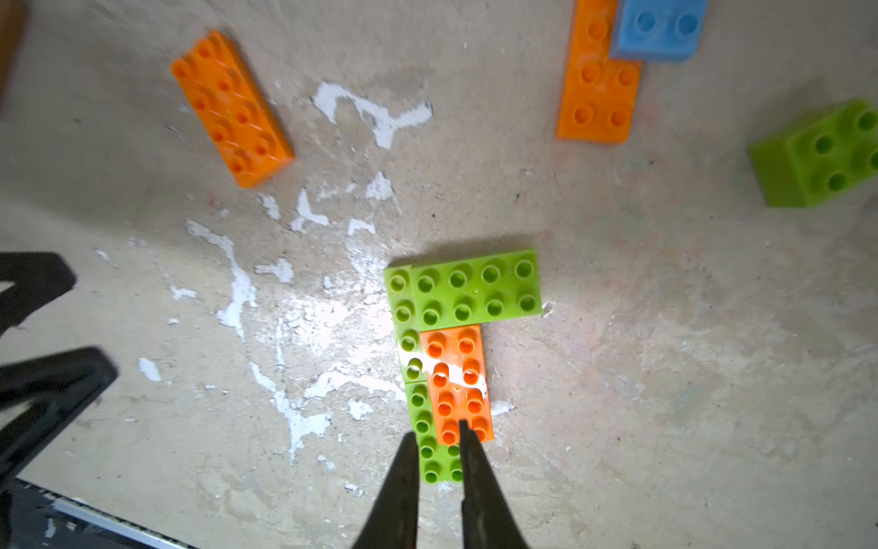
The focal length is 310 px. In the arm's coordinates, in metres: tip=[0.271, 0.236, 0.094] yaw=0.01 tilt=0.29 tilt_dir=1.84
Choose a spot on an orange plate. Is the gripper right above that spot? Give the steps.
Orange plate: pixel (452, 347)
Where the gripper would land: (449, 351)
Offset right in the image ≈ 0.002 m
Offset up in the image ≈ 0.002 m
Image right, in the arm's axes = (cos(yaw), sin(yaw)) = (cos(0.01), sin(0.01)) = (1.000, 0.010)
Image up, in the arm's axes = (-sin(yaw), cos(yaw)) = (-0.010, 1.000)
Move = offset right × image right + offset up × image up = 0.002 × (1.000, 0.010) + 0.002 × (-0.010, 1.000) = (0.002, 0.002) m
Goal = tip + move = (0.271, 0.236) + (0.002, 0.002) = (0.273, 0.238) m
Distance to move = √(0.002² + 0.002²) = 0.003 m
Lined up (within 0.02 m)? 0.003 < 0.02, so yes
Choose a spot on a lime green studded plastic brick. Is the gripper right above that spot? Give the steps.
Lime green studded plastic brick: pixel (477, 290)
Where the gripper would land: (449, 351)
Offset right in the image ≈ 0.014 m
Offset up in the image ≈ 0.031 m
Image right, in the arm's axes = (cos(yaw), sin(yaw)) = (cos(0.01), sin(0.01)) = (1.000, 0.010)
Image up, in the arm's axes = (-sin(yaw), cos(yaw)) = (-0.010, 1.000)
Move = offset right × image right + offset up × image up = 0.014 × (1.000, 0.010) + 0.031 × (-0.010, 1.000) = (0.014, 0.031) m
Goal = tip + move = (0.271, 0.236) + (0.014, 0.031) = (0.285, 0.267) m
Distance to move = √(0.014² + 0.031²) = 0.034 m
Lined up (within 0.02 m)? 0.034 ≥ 0.02, so no
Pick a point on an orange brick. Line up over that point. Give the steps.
Orange brick: pixel (215, 78)
Where the gripper would land: (449, 351)
Offset right in the image ≈ -0.118 m
Offset up in the image ≈ 0.127 m
Image right, in the arm's axes = (cos(yaw), sin(yaw)) = (cos(0.01), sin(0.01)) = (1.000, 0.010)
Image up, in the arm's axes = (-sin(yaw), cos(yaw)) = (-0.010, 1.000)
Move = offset right × image right + offset up × image up = -0.118 × (1.000, 0.010) + 0.127 × (-0.010, 1.000) = (-0.119, 0.126) m
Goal = tip + move = (0.271, 0.236) + (-0.119, 0.126) = (0.152, 0.362) m
Distance to move = √((-0.119)² + 0.126²) = 0.173 m
Lined up to begin with (within 0.02 m)? 0.173 ≥ 0.02, so no
